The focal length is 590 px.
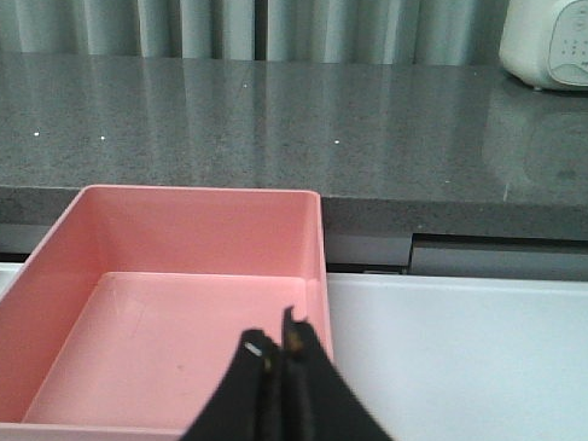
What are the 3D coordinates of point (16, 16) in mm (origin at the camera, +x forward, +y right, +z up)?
(1159, -551, 405)

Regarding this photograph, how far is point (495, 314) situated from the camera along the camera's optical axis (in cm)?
60.0

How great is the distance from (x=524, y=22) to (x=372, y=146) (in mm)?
426

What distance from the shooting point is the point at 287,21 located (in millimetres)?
1150

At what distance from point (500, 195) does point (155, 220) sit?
1.176ft

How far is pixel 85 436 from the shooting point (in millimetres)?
322

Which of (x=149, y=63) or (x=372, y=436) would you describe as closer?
(x=372, y=436)

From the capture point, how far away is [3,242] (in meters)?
0.642

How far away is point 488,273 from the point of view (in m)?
0.666

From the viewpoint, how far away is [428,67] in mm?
1155

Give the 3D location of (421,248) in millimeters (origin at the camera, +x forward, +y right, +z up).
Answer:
(653, 138, -30)

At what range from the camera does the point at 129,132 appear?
0.768 m

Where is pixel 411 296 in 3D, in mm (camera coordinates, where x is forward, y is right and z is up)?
(622, 120, -78)

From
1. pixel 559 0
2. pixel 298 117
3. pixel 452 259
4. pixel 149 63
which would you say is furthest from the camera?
pixel 149 63

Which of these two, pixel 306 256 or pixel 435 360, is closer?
pixel 435 360

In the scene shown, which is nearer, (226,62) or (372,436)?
(372,436)

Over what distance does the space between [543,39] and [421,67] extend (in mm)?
252

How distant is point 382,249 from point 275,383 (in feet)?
1.864

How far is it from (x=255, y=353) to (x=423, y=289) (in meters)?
0.555

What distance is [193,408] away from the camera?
1.528 ft

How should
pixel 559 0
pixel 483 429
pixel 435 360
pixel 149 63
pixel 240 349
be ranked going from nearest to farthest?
pixel 240 349 < pixel 483 429 < pixel 435 360 < pixel 559 0 < pixel 149 63

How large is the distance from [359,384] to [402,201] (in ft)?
0.654

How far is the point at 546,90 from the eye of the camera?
1017 mm
